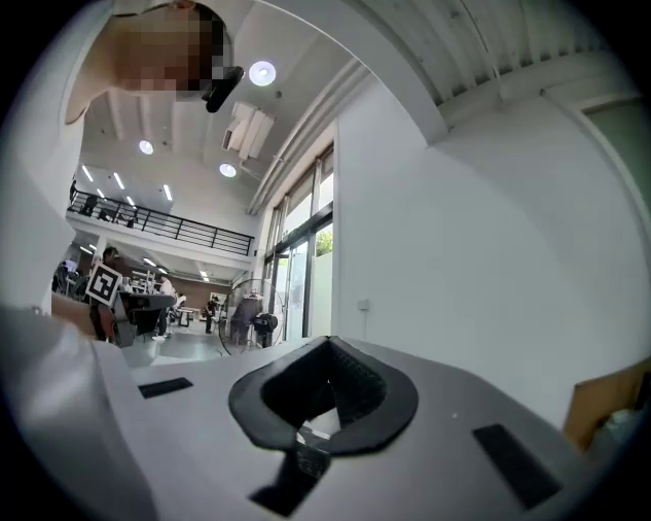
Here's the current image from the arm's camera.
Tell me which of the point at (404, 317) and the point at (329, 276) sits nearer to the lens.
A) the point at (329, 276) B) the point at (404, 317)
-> B
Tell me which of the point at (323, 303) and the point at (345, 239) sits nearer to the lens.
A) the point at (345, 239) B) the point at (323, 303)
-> A
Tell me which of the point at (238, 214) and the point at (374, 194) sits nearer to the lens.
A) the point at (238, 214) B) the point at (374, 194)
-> B
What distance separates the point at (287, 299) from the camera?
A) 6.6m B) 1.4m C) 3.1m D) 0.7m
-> C
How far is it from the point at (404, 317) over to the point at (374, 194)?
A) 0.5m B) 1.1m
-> B
